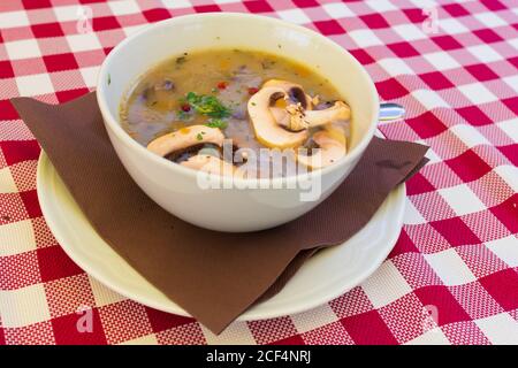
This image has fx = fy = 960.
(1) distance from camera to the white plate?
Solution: 17.2 in
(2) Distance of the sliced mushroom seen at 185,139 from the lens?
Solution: 18.5 in
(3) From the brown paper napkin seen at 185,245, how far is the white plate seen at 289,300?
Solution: 2.3 in
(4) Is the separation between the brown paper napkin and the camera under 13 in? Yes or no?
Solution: no
